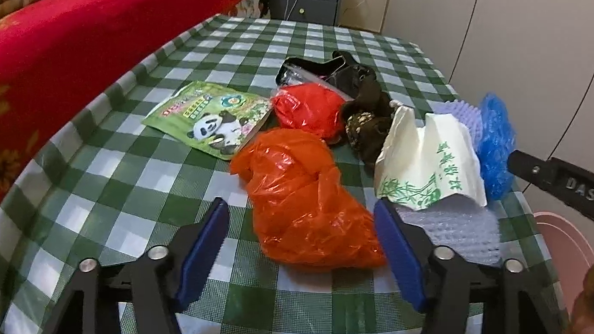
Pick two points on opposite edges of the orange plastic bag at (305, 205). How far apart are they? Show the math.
True size ≈ 4.9 cm
Endpoints: (252, 227), (345, 189)
Apparent size = √((345 − 252)² + (227 − 189)²) = 100 px
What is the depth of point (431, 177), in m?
0.176
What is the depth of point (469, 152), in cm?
17.8
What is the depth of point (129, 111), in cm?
24.2
